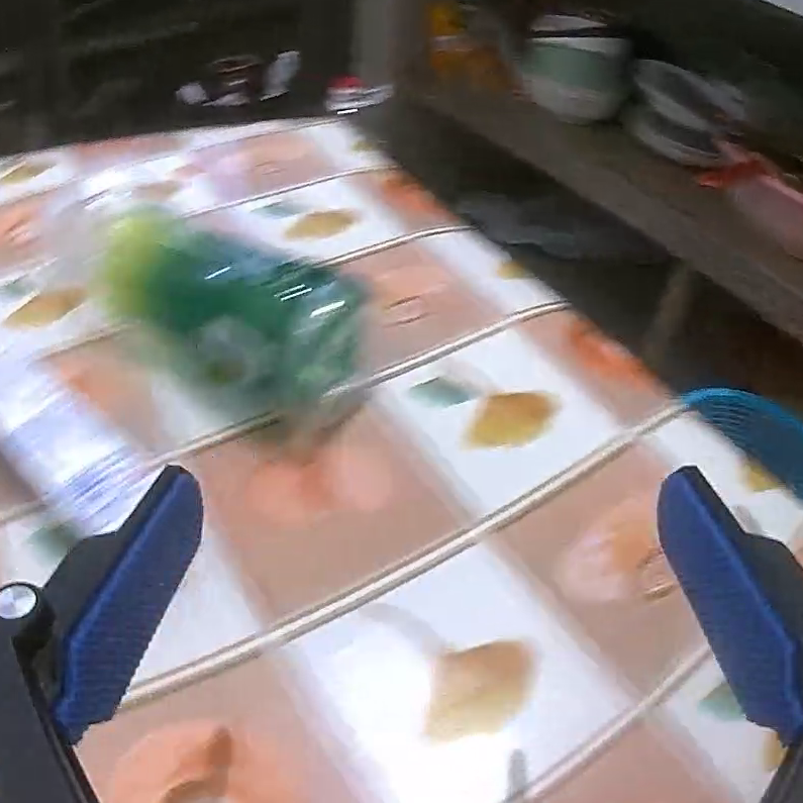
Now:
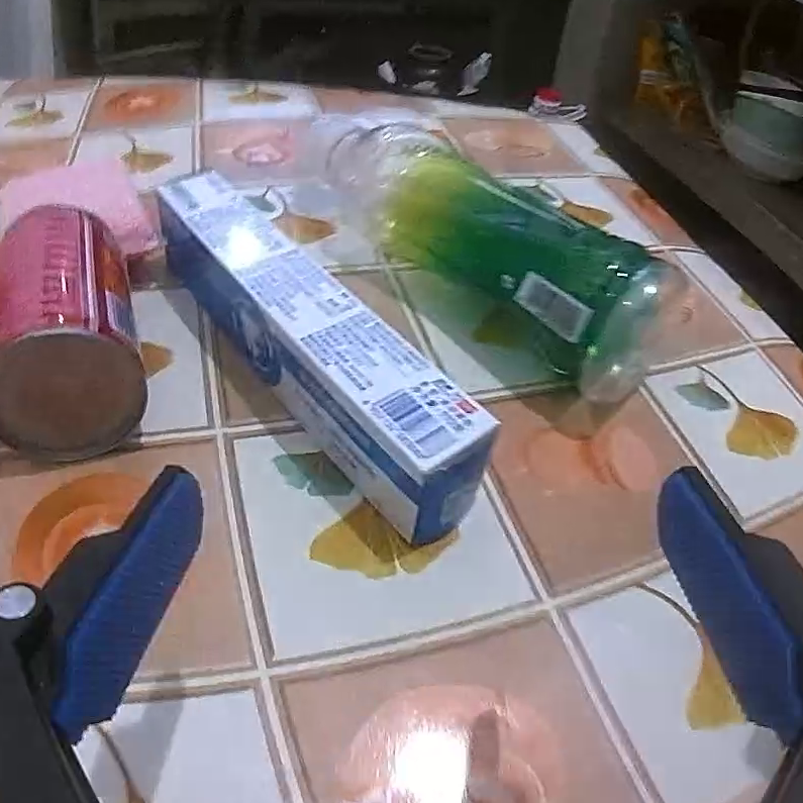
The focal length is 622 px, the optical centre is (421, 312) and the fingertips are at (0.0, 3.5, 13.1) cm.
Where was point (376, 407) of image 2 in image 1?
[69, 485]
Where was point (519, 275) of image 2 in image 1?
[209, 323]
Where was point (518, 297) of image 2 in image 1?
[202, 347]
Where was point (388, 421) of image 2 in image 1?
[75, 497]
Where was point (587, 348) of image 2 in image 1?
[284, 379]
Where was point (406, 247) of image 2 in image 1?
[128, 310]
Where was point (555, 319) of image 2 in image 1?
[239, 361]
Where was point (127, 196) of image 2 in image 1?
out of view
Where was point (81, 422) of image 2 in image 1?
out of view
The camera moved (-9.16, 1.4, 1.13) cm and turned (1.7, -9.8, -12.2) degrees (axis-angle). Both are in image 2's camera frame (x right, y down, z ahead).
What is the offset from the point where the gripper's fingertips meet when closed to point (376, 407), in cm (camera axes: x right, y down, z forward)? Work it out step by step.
In image 1: (69, 485)
Lens distortion: too large to triangulate
Depth ≈ 19.8 cm
Right of the camera = (x - centre x) · depth / focal length = (376 - 421) · 19.8 / 622 = -1.4 cm
Down from the camera = (y - centre y) · depth / focal length = (407 - 312) · 19.8 / 622 = 3.0 cm
From the fingertips = (right, down, depth) - fingertips = (-1.4, 3.0, 19.8) - (0.0, 3.5, 13.1) = (-1.4, -0.5, 6.7) cm
Between the fingers? no
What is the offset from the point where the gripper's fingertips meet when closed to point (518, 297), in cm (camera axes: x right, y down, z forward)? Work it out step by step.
In image 1: (202, 347)
Lens distortion: small
Without the rotation = (202, 347) rotated by (-1.7, 9.8, 12.2) degrees = (311, 329)
Disparity in x = 311 - 518 = -207 px
Pixels from centre = 311 - 421 = -110 px
Depth = (focal length · move right - pixels from centre · move ahead) / disparity = (622 · (-9.16) - (-110) · 1.13) / (-207) = (-5697.52 - (-124.3)) / (-207) = -5573.22 / (-207) = 26.9 cm
Right of the camera = (x - centre x) · depth / focal length = (518 - 421) · 26.9 / 622 = 4.2 cm
Down from the camera = (y - centre y) · depth / focal length = (297 - 312) · 26.9 / 622 = -0.6 cm
From the fingertips = (right, down, depth) - fingertips = (4.2, -0.6, 26.9) - (0.0, 3.5, 13.1) = (4.2, -4.1, 13.8) cm
Between the fingers? no
